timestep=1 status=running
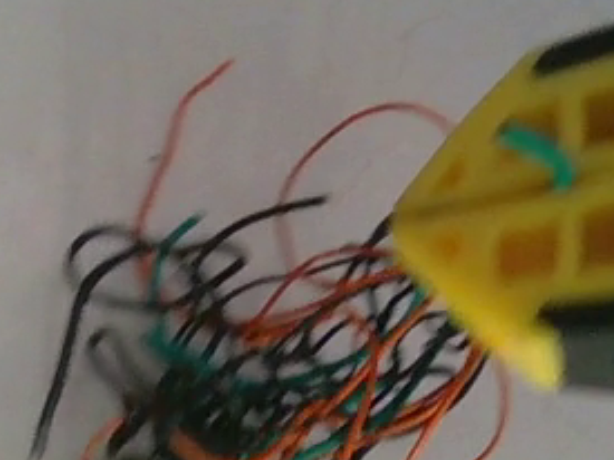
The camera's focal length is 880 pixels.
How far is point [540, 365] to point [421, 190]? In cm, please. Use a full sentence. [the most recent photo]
The distance separating point [540, 365] and point [421, 190] is roughly 3.7 centimeters.

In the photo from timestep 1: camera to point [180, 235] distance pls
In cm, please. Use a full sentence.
Point [180, 235] has a depth from the camera of 28.1 centimeters.

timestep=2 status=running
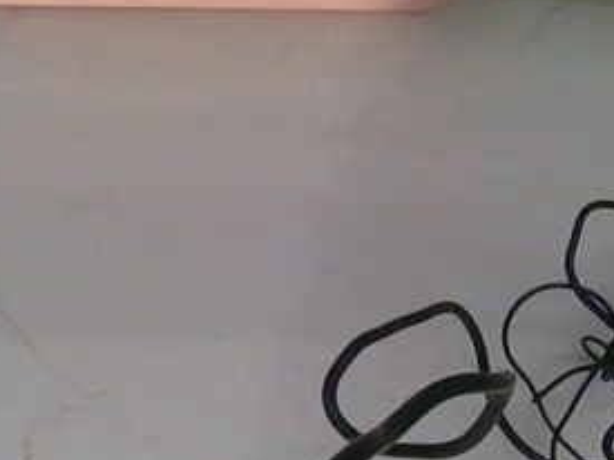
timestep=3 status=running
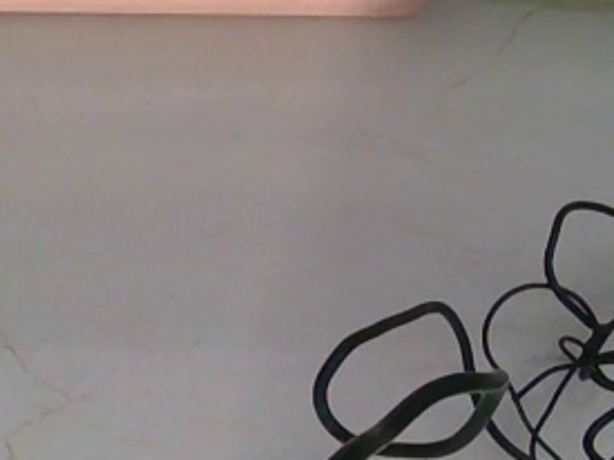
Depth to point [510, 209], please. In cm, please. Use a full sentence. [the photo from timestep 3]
Relative to the camera, point [510, 209] sits at a depth of 34.8 centimeters.

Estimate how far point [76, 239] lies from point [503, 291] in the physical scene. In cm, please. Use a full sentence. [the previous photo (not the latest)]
The segment joining point [503, 291] and point [76, 239] has a length of 15.6 centimeters.

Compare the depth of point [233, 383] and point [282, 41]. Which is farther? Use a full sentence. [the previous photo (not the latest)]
Of point [233, 383] and point [282, 41], the more remote from the camera is point [282, 41].

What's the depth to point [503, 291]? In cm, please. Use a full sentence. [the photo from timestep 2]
From the lens, point [503, 291] is about 32.8 centimeters away.

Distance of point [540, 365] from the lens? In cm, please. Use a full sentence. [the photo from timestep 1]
Measured from the camera, point [540, 365] is 15.1 centimeters away.

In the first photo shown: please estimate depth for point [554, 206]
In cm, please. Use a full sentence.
Point [554, 206] has a depth from the camera of 14.3 centimeters.

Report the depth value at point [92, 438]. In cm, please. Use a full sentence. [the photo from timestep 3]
Along the camera's viewing axis, point [92, 438] is 28.7 centimeters out.

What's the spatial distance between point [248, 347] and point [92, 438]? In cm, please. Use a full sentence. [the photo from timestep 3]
As the crow flies, point [248, 347] to point [92, 438] is 6.3 centimeters.

